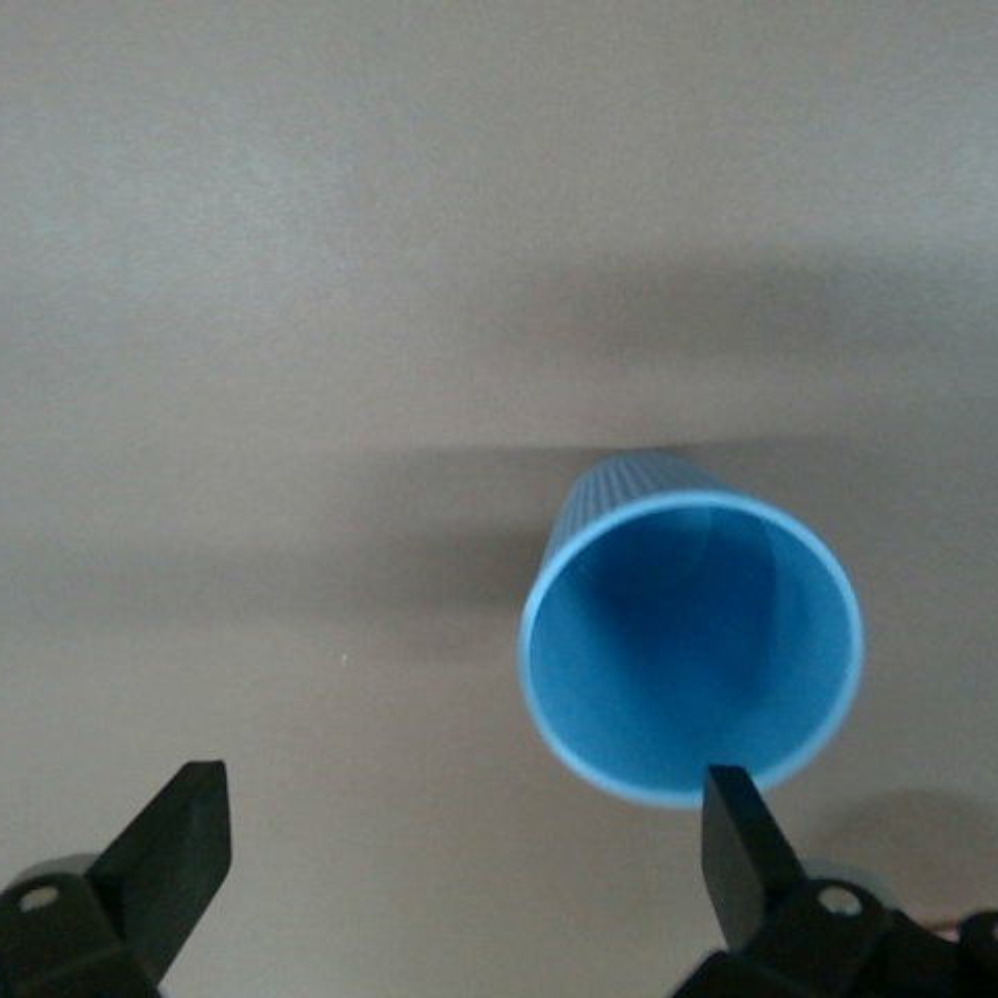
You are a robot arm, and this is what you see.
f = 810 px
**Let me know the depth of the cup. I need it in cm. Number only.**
27.8

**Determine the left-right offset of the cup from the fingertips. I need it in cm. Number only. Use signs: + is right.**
+7.1

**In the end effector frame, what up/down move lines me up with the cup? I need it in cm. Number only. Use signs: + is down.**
-1.0

